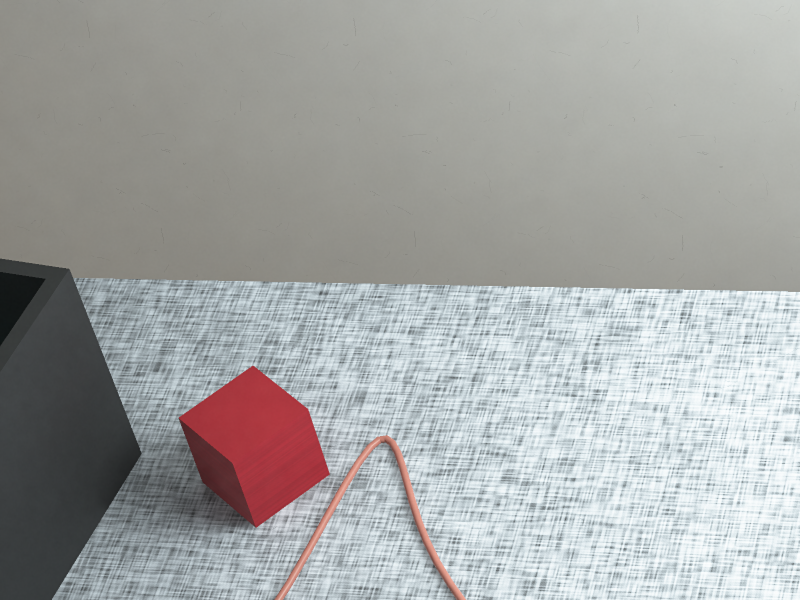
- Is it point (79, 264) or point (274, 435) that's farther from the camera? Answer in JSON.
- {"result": "point (79, 264)"}
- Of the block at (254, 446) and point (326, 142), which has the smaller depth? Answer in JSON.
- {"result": "block at (254, 446)"}
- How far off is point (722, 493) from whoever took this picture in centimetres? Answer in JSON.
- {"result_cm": 134}
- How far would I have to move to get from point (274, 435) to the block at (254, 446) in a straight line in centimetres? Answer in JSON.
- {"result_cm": 1}
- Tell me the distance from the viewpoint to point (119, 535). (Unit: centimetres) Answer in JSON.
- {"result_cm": 140}
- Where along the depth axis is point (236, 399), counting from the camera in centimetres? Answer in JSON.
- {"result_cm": 138}
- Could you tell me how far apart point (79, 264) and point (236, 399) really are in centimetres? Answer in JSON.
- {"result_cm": 48}
